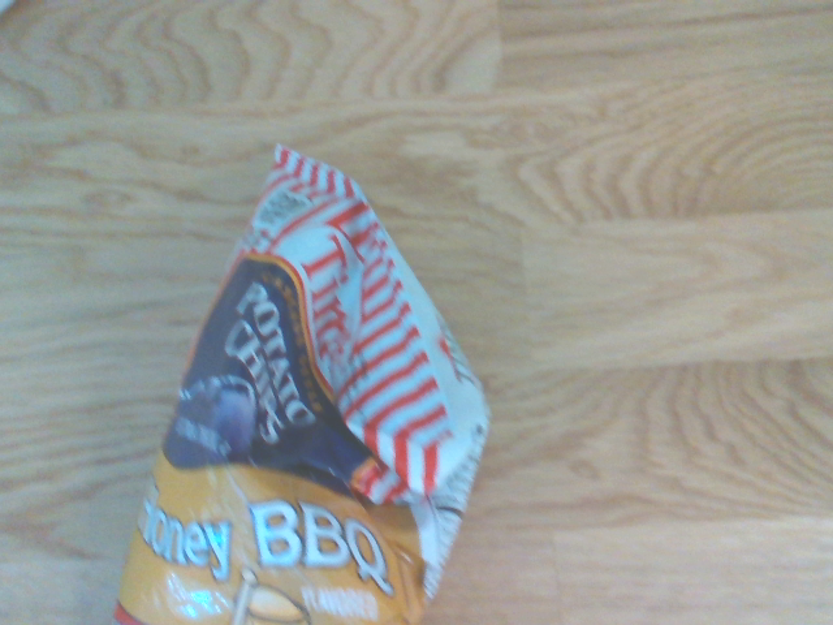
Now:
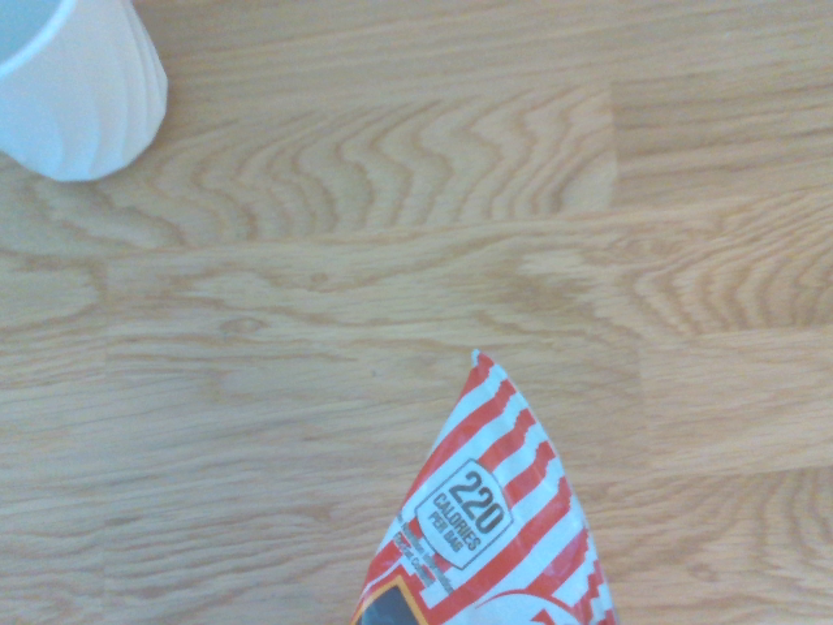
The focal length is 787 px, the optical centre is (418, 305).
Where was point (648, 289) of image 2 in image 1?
[532, 175]
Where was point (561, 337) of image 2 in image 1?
[443, 223]
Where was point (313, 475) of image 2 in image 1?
[179, 359]
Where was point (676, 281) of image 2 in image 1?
[559, 168]
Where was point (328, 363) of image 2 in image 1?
[199, 244]
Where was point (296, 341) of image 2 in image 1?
[164, 220]
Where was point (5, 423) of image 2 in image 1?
out of view
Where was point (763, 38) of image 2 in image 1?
out of view
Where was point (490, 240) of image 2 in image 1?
[374, 119]
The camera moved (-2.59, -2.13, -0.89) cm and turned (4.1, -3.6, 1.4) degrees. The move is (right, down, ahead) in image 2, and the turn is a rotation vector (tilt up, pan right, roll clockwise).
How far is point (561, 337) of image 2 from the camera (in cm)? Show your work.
Same point in image 1: (443, 223)
Lens distortion: small
Corrected for the turn = (443, 223) rotated by (-4.1, 3.6, -1.4) degrees = (491, 278)
Shift in x = 491 - 561 = -70 px
Pixels from centre = 491 - 418 = 73 px
Depth = (focal length * move right - pixels from centre * move ahead) / shift = (787 * (-2.59) - 73 * (-0.89)) / (-70) = (-2038.33 - (-64.97)) / (-70) = -1973.36 / (-70) = 28.2 cm
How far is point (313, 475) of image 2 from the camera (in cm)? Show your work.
Same point in image 1: (179, 359)
Lens distortion: small
Corrected for the turn = (179, 359) rotated by (-4.1, 3.6, -1.4) degrees = (233, 420)
Shift in x = 233 - 313 = -80 px
Pixels from centre = 233 - 418 = -185 px
Depth = (focal length * move right - pixels from centre * move ahead) / shift = (787 * (-2.59) - (-185) * (-0.89)) / (-80) = (-2038.33 - 164.65) / (-80) = -2202.98 / (-80) = 27.5 cm
